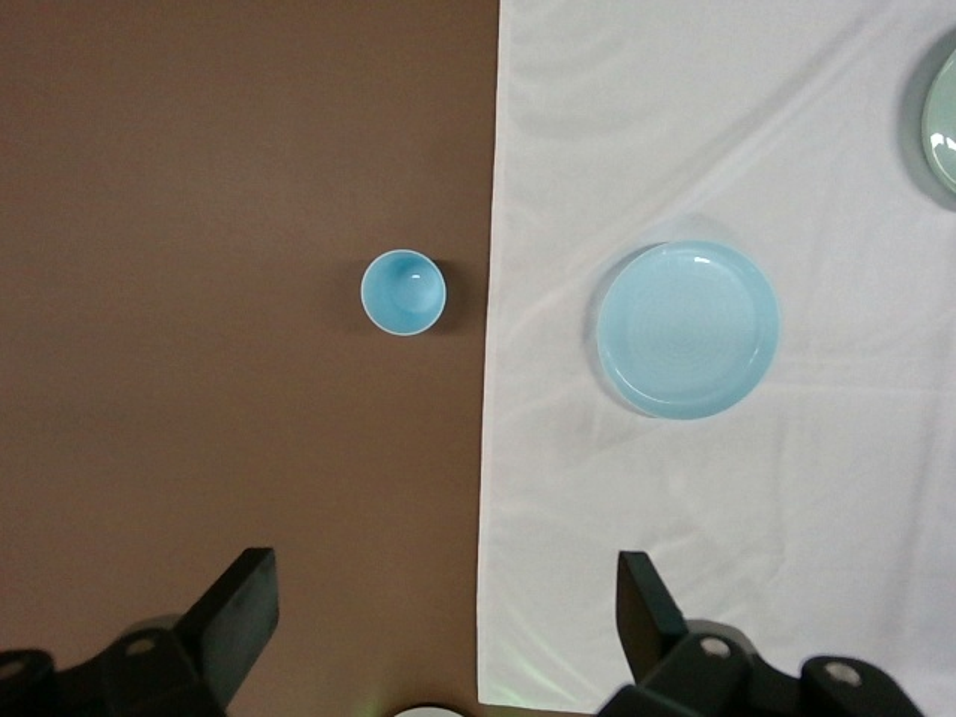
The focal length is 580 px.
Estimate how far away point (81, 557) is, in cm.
66.1
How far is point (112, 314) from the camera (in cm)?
60.8
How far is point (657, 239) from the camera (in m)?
0.585
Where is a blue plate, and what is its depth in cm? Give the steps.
Position in the image: (687, 327)
Edge pixels: (595, 330), (778, 330)
Apparent span = 778 - 595 = 183 px
True span ~ 19.0 cm
Distance = focal length * true span / apparent span = 580 * 19.0 / 183 = 60.2 cm
